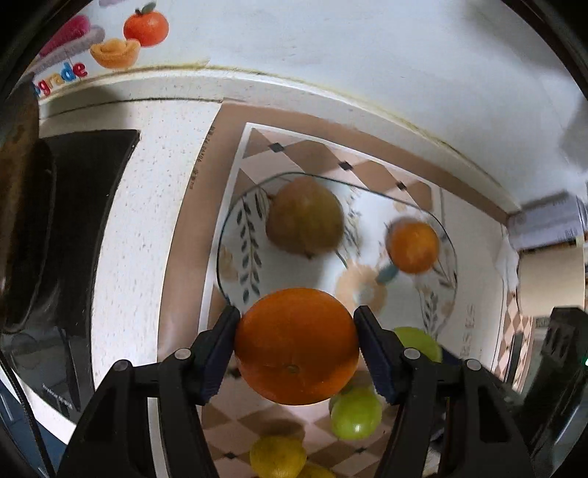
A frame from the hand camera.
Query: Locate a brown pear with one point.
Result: <305, 217>
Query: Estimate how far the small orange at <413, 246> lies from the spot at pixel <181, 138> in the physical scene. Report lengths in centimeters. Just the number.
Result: 27.8
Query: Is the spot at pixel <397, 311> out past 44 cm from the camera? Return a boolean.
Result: False
